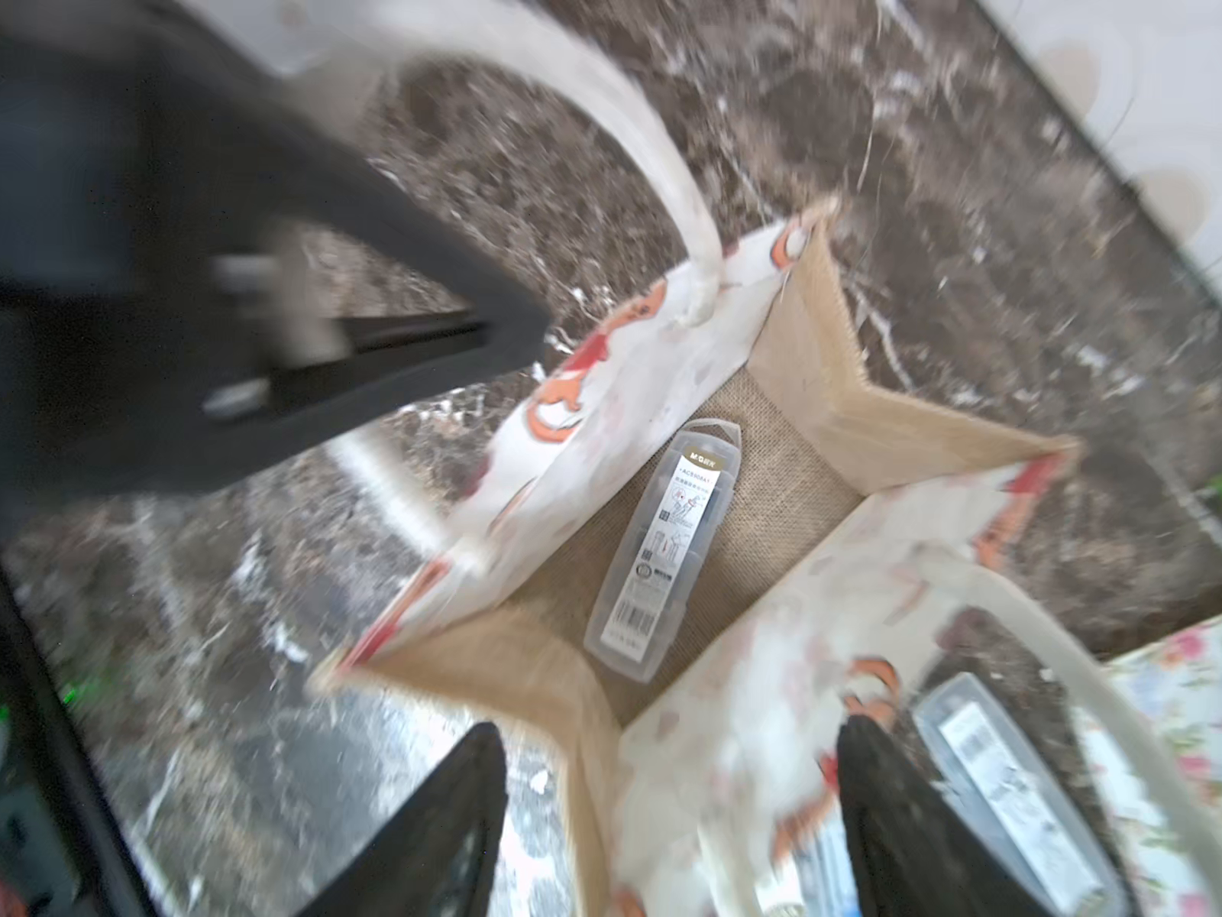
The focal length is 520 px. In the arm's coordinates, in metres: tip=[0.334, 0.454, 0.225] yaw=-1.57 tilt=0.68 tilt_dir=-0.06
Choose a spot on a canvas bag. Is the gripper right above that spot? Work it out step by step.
Canvas bag: pixel (858, 552)
Where the gripper would land: (655, 640)
Offset right in the picture ≈ 0.097 m
Offset up in the picture ≈ 0.042 m
Picture right, in the arm's axes = (cos(yaw), sin(yaw)) = (cos(-1.57), sin(-1.57)) = (0.001, -1.000)
Picture up, in the arm's axes = (-sin(yaw), cos(yaw)) = (1.000, 0.001)
Move = offset right * picture right + offset up * picture up = 0.097 * (0.001, -1.000) + 0.042 * (1.000, 0.001) = (0.042, -0.097) m
Goal = tip + move = (0.334, 0.454) + (0.042, -0.097) = (0.376, 0.357) m
Length of the move = sqrt(0.042^2 + (-0.097)^2) = 0.106 m
Lined up (within 0.02 m)? 0.106 >= 0.02, so no
